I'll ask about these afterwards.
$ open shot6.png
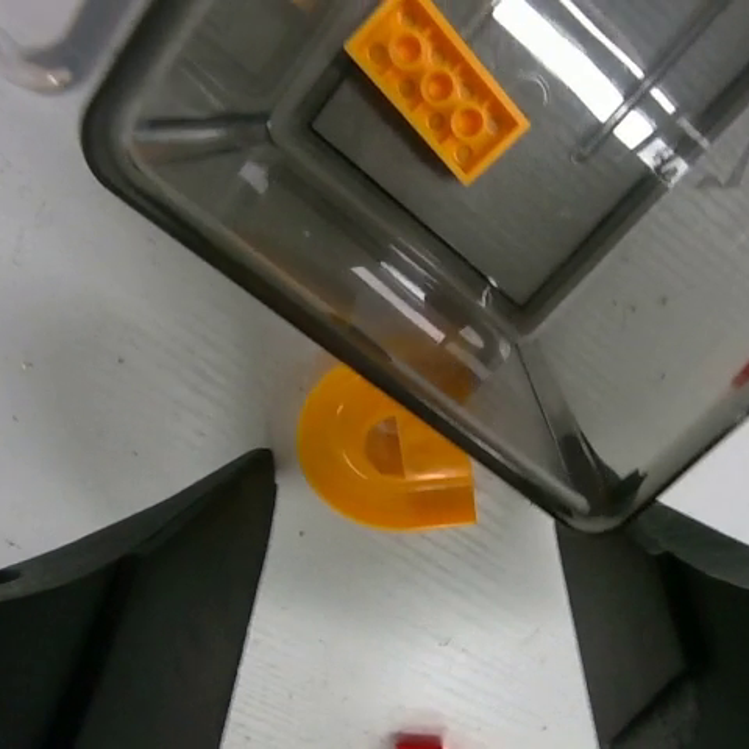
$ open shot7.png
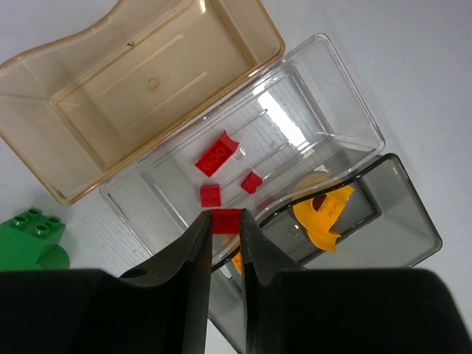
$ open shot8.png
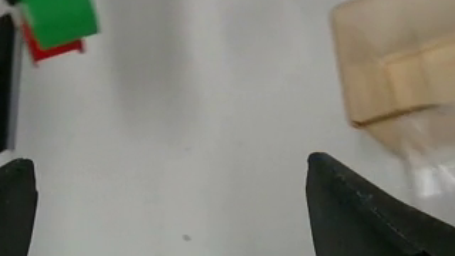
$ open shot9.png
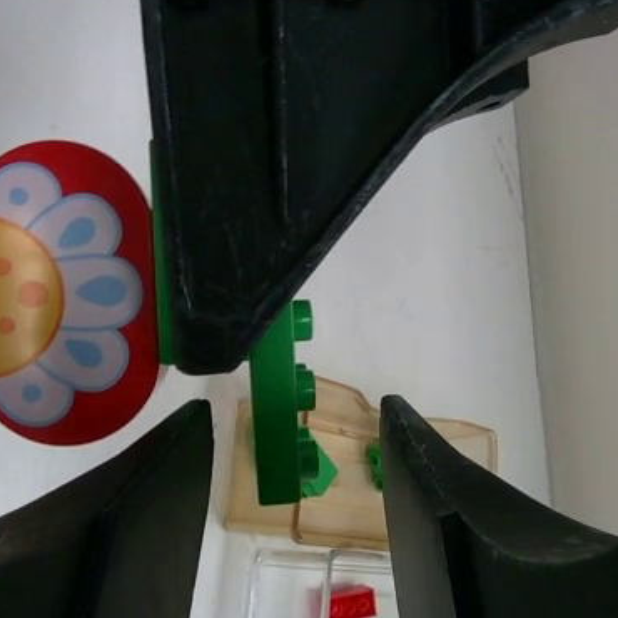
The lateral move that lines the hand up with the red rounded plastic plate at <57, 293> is five centimetres to the left.
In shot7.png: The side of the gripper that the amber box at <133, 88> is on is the left.
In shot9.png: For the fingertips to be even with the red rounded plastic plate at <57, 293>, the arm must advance one centimetre.
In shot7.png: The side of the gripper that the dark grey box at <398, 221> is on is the right.
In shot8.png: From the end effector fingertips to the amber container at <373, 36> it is twenty-five centimetres.
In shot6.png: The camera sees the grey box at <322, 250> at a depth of nine centimetres.
